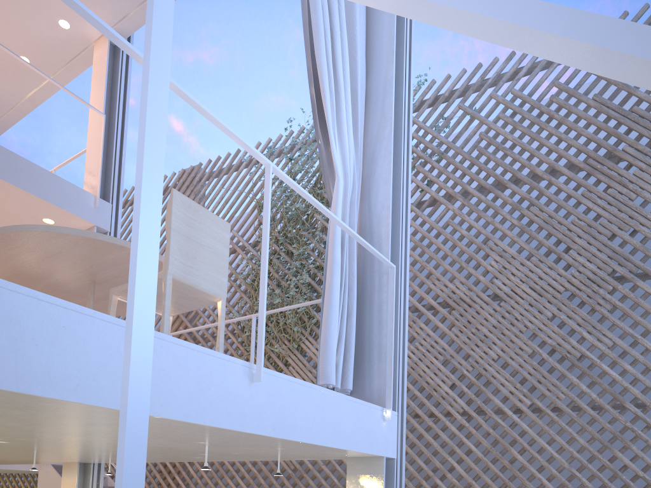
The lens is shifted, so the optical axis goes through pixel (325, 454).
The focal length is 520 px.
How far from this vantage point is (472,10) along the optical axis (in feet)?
0.71

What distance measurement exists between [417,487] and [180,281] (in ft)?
8.65

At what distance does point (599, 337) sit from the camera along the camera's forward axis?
122 inches

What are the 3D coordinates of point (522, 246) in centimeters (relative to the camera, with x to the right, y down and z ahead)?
(127, -134, 338)

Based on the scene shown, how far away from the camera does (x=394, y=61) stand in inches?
74.2

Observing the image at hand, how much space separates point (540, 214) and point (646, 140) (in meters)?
1.65

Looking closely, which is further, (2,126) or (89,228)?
(2,126)

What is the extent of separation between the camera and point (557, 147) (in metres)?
3.32

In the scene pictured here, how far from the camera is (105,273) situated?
1.53 meters

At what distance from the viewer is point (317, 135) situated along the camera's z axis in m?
2.04

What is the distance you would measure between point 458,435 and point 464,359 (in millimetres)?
530

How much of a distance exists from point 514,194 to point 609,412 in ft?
5.24

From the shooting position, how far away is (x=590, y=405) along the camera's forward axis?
3152mm

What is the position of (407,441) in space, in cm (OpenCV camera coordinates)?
(79, -12, 503)

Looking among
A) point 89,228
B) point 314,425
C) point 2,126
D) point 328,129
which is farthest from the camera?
point 2,126

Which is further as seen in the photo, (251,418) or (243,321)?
(243,321)

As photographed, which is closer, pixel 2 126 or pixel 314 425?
pixel 314 425

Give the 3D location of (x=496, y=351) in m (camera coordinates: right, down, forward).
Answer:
(1.11, -0.67, 3.38)

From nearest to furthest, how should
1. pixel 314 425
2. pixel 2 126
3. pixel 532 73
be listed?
pixel 314 425, pixel 532 73, pixel 2 126

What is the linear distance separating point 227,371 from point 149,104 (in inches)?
32.5

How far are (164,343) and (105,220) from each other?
2432 millimetres

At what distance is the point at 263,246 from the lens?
49.1 inches

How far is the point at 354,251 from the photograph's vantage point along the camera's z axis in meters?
1.82
